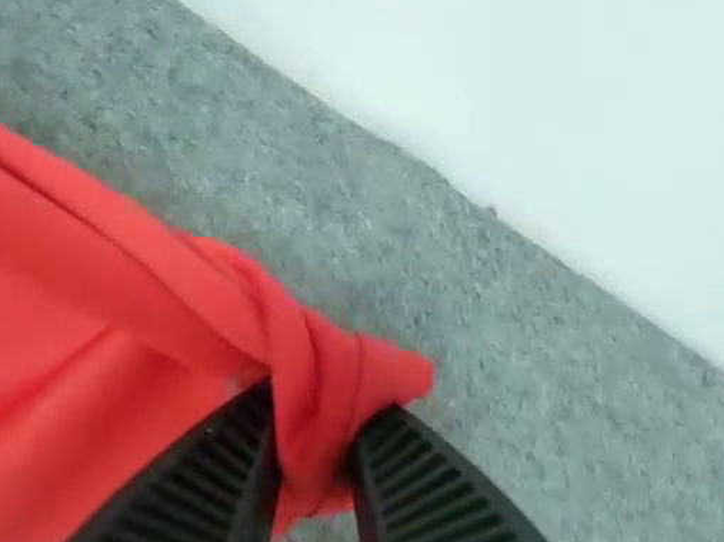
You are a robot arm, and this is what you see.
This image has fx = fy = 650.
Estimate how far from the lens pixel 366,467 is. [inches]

4.2

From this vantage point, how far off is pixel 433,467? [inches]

4.1

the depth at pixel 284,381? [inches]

4.8

